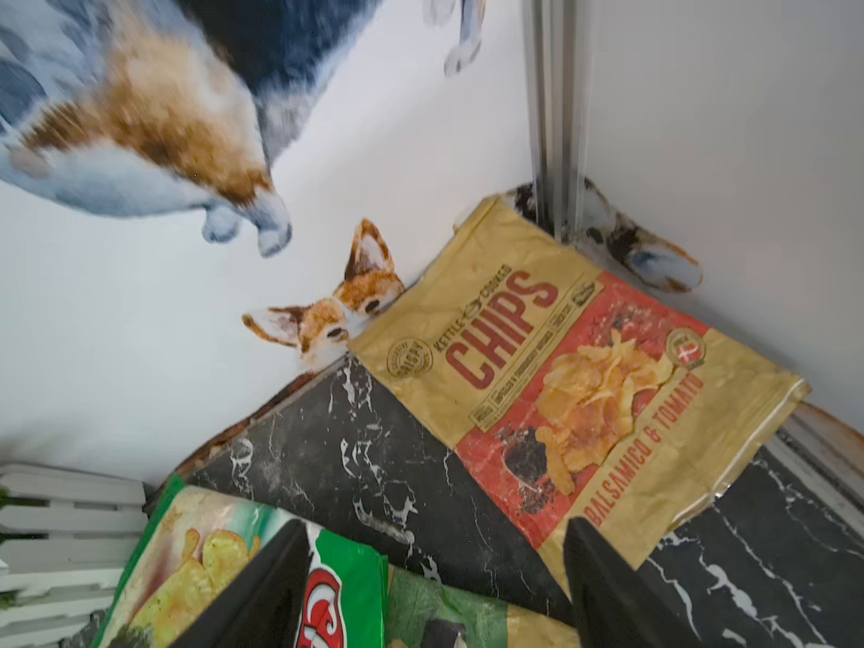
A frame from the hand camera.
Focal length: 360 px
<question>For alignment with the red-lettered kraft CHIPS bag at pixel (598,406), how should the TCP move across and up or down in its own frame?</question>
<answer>Right 0.121 meters, down 0.085 meters.</answer>
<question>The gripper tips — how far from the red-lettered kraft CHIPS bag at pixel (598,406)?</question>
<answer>0.218 meters.</answer>
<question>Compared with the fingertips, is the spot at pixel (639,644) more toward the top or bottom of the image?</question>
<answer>Bottom.</answer>
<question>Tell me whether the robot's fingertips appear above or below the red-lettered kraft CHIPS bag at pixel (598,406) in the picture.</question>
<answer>Below.</answer>
